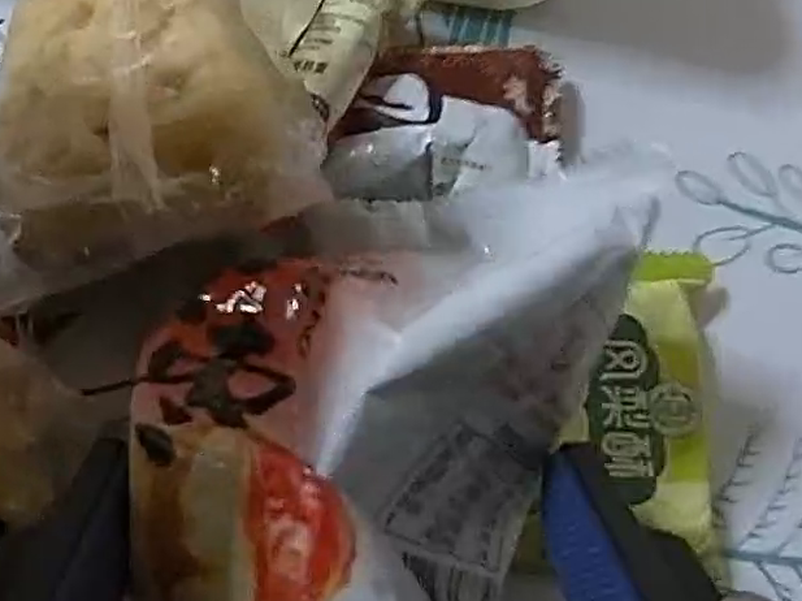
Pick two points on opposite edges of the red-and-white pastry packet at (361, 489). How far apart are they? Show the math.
Real size ≈ 5.7 cm
Endpoints: (131, 411), (515, 541)
Size in pixels = √((515 − 131)² + (541 − 411)²) = 405 px
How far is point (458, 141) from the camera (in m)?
0.171
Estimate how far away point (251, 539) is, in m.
0.091
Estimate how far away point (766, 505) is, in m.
0.146
